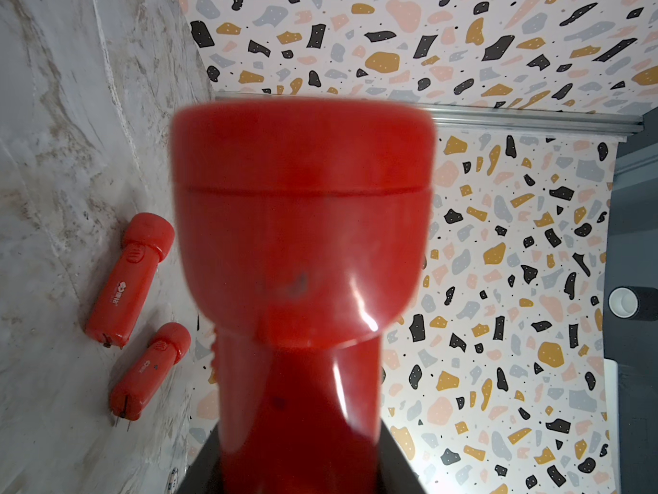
[request] Find the distance between the flashlight at pixel [303, 251] and the camera. [cm]
[reply] ~5.3 cm
[request] Determine the distance from point [577, 337] to the flashlight at pixel [303, 251]. [cm]
[reply] ~98.6 cm
[request] Point [330, 6]: less than 40 cm from camera?
[reply] no
[request] So how far away from us is point [401, 64] in this picture, in cm?
[reply] ~61.4 cm
[request] Which one's further back, point [549, 49] or point [577, 337]?
[reply] point [577, 337]
[request] From the camera's point of view, which is nearer: point [1, 164] or point [171, 326]?
[reply] point [1, 164]
[request] Say how far point [391, 390] is from point [330, 6]. [cm]
[reply] ~68.9 cm
